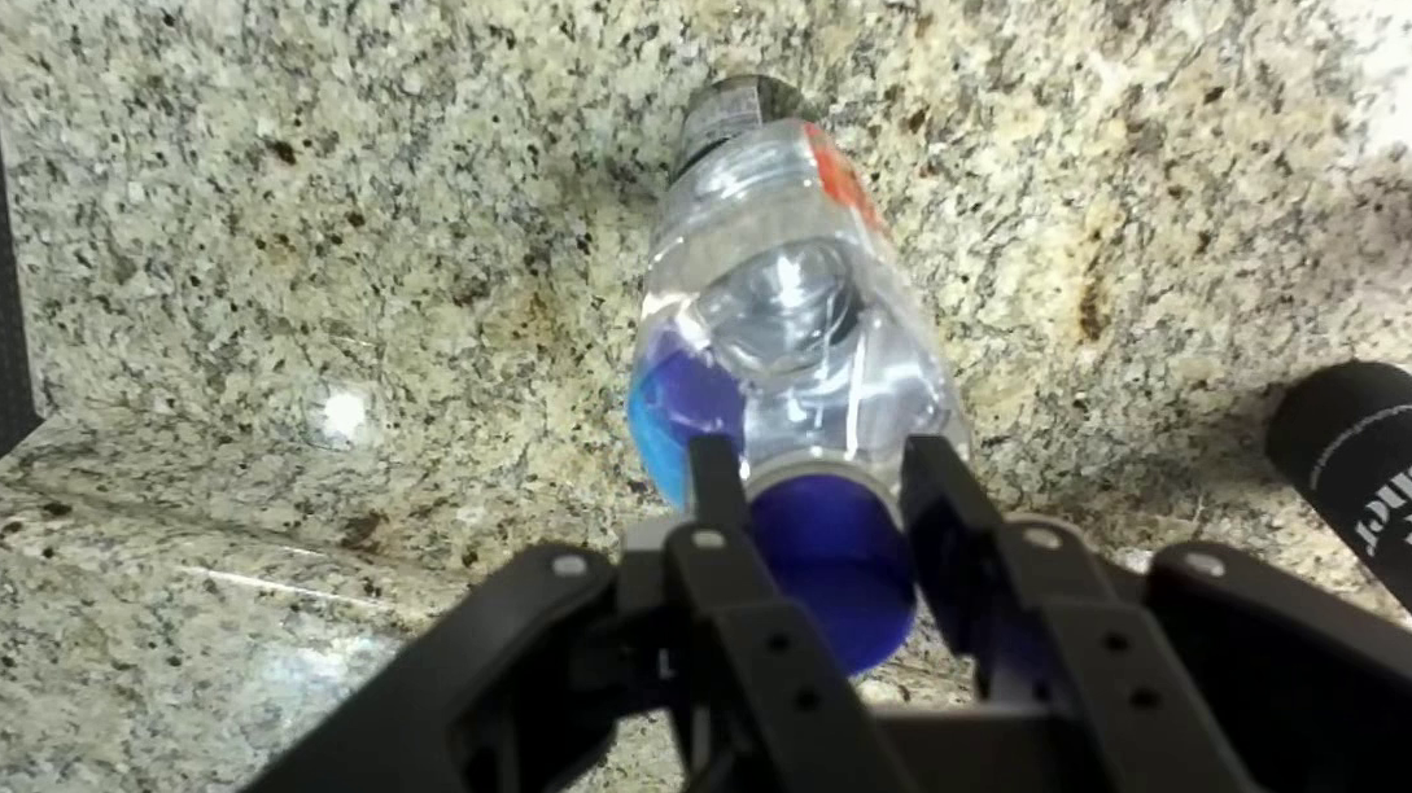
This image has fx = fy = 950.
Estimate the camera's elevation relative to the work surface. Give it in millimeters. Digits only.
420
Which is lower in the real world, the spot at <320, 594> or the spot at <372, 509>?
spot at <372, 509>
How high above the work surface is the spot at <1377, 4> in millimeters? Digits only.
0
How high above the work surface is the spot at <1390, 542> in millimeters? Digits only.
100
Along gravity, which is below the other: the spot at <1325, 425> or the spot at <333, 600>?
spot at <1325, 425>
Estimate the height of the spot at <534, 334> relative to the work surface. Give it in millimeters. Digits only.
0
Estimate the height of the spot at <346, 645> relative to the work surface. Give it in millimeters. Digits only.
117
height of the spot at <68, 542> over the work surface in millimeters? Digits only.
112
